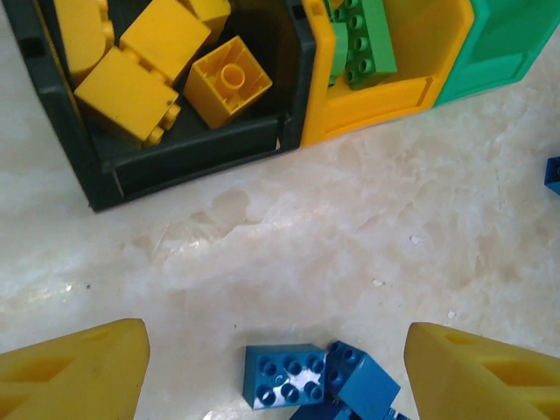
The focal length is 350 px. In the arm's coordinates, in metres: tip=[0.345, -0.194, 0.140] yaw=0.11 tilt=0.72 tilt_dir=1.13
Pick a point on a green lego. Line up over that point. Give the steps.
Green lego: pixel (372, 63)
Going straight down, the gripper lands at: (188, 296)
Gap right in the picture ≈ 0.112 m
Gap up in the picture ≈ 0.158 m
Picture right, in the arm's axes = (cos(yaw), sin(yaw)) = (cos(0.11), sin(0.11)) = (0.994, 0.110)
Picture up, in the arm's axes = (-sin(yaw), cos(yaw)) = (-0.110, 0.994)
Move = gap right · picture right + gap up · picture up = 0.112 · (0.994, 0.110) + 0.158 · (-0.110, 0.994) = (0.094, 0.169) m
New position = tip + move = (0.345, -0.194) + (0.094, 0.169) = (0.439, -0.025) m
Distance to move = √(0.094² + 0.169²) = 0.193 m
Already lined up (within 0.02 m)? 0.193 ≥ 0.02, so no
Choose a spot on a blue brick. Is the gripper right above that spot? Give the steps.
Blue brick: pixel (284, 375)
Going straight down, the gripper lands at: (188, 296)
Gap right in the picture ≈ 0.055 m
Gap up in the picture ≈ -0.046 m
Picture right, in the arm's axes = (cos(yaw), sin(yaw)) = (cos(0.11), sin(0.11)) = (0.994, 0.110)
Picture up, in the arm's axes = (-sin(yaw), cos(yaw)) = (-0.110, 0.994)
Move = gap right · picture right + gap up · picture up = 0.055 · (0.994, 0.110) + (-0.046) · (-0.110, 0.994) = (0.060, -0.040) m
New position = tip + move = (0.345, -0.194) + (0.060, -0.040) = (0.405, -0.234) m
Distance to move = √(0.060² + (-0.040)²) = 0.072 m
Lined up (within 0.02 m)? 0.072 ≥ 0.02, so no
